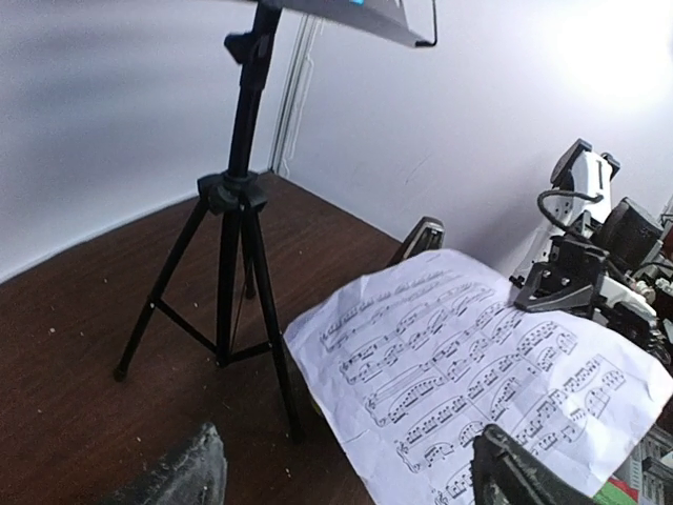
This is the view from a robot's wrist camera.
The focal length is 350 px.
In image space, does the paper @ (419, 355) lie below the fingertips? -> no
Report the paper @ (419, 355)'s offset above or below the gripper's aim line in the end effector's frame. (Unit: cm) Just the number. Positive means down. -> 8.4
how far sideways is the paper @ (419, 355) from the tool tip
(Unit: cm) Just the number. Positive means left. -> -5.3
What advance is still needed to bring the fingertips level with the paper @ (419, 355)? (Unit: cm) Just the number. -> 14.6
